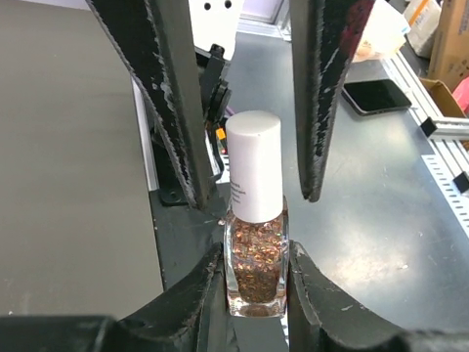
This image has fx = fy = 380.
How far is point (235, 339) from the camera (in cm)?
38.0
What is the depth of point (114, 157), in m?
0.452
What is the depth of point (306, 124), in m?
0.105
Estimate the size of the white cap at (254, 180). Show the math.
True size ≈ 3.3 cm
Opposite edges: (252, 112), (256, 222)
Size in the image = √((256 − 252)² + (222 − 112)²) = 110 px
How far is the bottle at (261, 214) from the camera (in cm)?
12.0
